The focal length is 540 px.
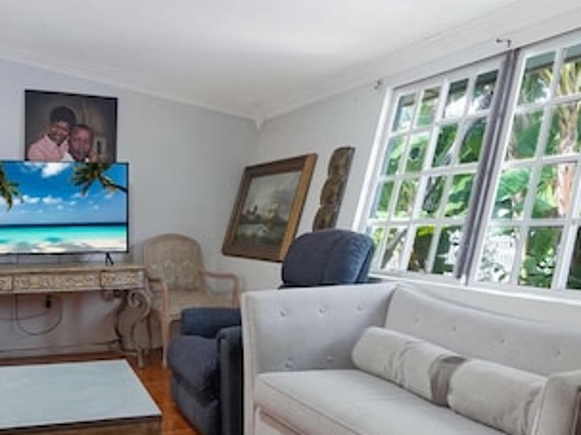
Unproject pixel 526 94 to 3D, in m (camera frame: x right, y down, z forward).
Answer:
(1.16, -0.63, 3.01)

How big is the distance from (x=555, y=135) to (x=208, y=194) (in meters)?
2.85

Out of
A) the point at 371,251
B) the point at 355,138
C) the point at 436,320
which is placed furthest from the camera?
the point at 355,138

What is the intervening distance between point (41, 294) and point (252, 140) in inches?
92.0

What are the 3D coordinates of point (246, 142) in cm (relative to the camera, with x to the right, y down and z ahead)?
(-45, -70, 505)

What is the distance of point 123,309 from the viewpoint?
4.38m

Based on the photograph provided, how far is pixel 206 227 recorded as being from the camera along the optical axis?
4867 millimetres

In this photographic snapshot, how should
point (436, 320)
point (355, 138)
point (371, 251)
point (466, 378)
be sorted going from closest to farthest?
point (466, 378)
point (436, 320)
point (371, 251)
point (355, 138)

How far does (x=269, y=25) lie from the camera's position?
3182 millimetres

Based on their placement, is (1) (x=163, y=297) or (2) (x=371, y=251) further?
(1) (x=163, y=297)

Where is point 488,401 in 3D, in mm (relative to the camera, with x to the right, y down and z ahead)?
(613, 593, 1894)

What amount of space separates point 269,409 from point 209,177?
116 inches

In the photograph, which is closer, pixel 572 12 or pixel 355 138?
pixel 572 12

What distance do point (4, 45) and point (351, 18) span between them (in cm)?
268

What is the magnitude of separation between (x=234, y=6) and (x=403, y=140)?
139 cm

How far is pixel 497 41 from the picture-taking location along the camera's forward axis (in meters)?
3.03

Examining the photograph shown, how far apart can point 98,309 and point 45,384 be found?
112 inches

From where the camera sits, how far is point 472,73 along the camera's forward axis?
10.7 feet

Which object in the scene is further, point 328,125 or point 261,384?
point 328,125

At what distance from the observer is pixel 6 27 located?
353 centimetres

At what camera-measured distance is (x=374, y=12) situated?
296 centimetres

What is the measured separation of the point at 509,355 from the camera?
2.20m

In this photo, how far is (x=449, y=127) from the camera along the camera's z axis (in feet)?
11.0
